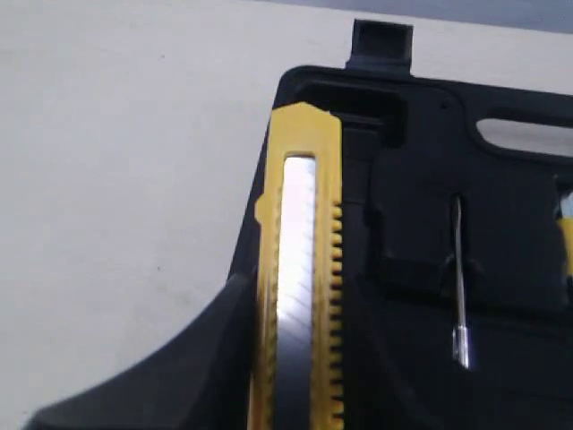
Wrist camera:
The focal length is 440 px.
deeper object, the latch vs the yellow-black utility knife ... The latch
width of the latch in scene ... 1.2 inches
